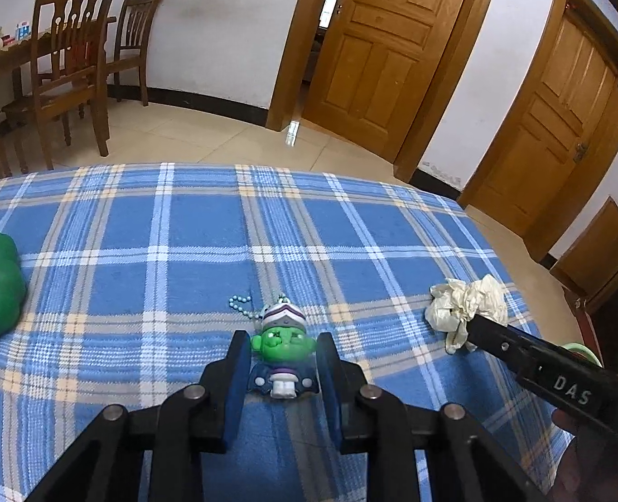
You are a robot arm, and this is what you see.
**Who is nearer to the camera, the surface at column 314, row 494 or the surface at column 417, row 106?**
the surface at column 314, row 494

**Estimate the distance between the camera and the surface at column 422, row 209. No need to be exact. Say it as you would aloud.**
twenty-eight centimetres

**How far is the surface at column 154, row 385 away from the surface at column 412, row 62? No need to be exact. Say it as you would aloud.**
one hundred ninety-three centimetres

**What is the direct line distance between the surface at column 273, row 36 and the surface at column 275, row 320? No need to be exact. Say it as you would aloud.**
one hundred seventy-four centimetres

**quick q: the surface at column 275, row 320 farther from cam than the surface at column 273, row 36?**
no

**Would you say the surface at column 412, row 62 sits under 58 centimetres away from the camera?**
no

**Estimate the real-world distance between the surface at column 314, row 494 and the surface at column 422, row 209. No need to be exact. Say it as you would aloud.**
twenty-seven centimetres

